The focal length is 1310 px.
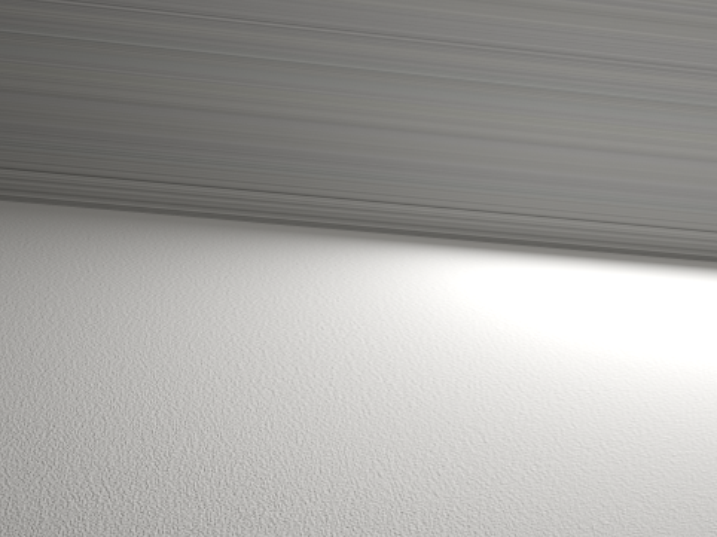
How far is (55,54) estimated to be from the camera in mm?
3665

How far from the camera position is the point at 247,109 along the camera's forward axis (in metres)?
3.79

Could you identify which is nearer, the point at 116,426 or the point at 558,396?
the point at 116,426

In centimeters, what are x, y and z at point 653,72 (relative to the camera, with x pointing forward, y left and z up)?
(394, -89, 59)

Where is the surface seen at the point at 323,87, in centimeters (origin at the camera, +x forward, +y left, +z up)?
(380, 10, 53)

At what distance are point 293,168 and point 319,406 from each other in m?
1.46

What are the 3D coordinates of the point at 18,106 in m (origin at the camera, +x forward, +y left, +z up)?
(3.69, 0.97, 0.46)

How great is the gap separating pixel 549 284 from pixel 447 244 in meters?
0.42

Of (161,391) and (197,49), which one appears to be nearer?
(161,391)

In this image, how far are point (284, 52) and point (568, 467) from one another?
1.79m

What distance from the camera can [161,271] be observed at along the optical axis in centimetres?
325

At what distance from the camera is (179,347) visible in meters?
2.73

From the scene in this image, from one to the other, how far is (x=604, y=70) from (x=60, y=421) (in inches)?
87.7

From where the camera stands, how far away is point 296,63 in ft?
12.4

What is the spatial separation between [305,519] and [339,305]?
3.79 ft

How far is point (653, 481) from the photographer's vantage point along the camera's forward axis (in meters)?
2.37

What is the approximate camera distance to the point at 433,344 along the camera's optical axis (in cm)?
296

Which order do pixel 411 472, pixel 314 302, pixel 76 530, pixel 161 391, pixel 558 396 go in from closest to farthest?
pixel 76 530 → pixel 411 472 → pixel 161 391 → pixel 558 396 → pixel 314 302

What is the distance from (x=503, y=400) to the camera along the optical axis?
267cm

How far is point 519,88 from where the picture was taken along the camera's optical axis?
3.89m

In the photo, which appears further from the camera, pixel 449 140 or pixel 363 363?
pixel 449 140

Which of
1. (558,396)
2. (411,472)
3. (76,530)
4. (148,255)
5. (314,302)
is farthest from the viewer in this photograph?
(148,255)

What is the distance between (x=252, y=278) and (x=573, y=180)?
1.19 meters
